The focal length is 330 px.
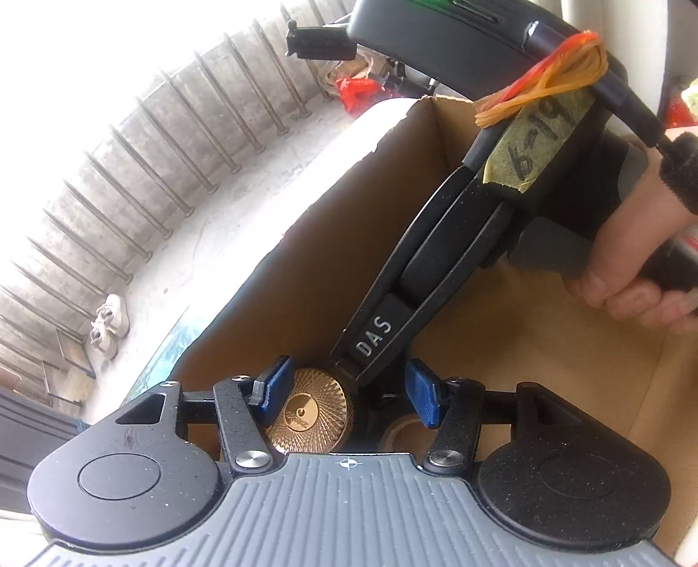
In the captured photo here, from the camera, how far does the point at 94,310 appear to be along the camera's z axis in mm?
1280

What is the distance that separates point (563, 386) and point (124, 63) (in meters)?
1.663

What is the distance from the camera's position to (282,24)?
1208 mm

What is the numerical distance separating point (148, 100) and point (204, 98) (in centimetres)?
27.8

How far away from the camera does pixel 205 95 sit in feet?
4.031

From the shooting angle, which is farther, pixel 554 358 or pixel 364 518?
pixel 554 358

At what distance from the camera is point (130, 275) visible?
53.95 inches

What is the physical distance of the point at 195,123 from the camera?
1.278 metres

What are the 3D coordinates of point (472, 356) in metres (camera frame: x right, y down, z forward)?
(0.087, 0.050, 0.226)

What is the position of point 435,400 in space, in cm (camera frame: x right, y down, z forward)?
(2.5, 3.5, 9.6)

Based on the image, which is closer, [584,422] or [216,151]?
[584,422]

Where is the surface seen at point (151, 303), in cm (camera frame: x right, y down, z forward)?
(-85.4, 6.5, 120.1)

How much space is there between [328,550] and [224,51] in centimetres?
170.6

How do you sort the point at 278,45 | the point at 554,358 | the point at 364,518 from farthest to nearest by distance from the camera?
1. the point at 278,45
2. the point at 554,358
3. the point at 364,518

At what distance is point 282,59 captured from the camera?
1.362 m

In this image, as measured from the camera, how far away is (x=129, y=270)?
1370 millimetres

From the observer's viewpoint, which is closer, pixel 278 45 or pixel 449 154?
pixel 449 154

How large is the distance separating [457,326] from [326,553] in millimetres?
221

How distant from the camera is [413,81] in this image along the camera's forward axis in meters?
0.807

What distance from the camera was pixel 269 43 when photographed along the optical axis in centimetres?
125.2

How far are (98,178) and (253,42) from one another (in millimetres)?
961

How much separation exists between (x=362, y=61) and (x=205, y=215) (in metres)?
0.998

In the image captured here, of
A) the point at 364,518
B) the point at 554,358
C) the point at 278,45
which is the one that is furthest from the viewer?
the point at 278,45
